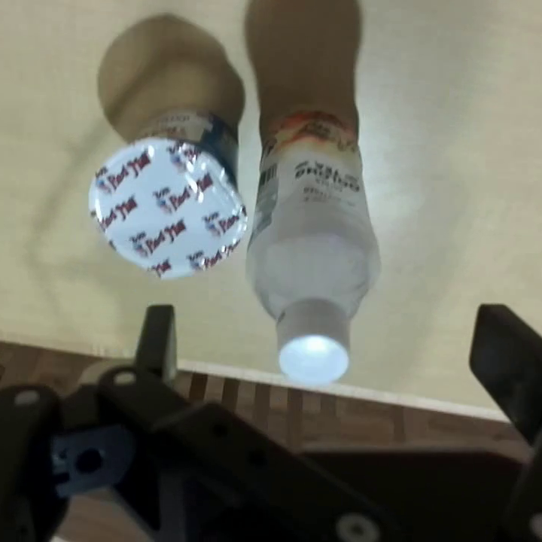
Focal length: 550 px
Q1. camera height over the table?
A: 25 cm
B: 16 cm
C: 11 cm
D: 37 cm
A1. D

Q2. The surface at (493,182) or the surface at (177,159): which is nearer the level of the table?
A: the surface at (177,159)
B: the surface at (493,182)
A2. B

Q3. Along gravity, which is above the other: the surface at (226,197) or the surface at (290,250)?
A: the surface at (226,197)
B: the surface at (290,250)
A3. B

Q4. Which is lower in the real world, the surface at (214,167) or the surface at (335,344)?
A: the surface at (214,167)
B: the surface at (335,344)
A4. A

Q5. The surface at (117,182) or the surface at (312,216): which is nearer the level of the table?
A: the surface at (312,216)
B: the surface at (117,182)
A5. B

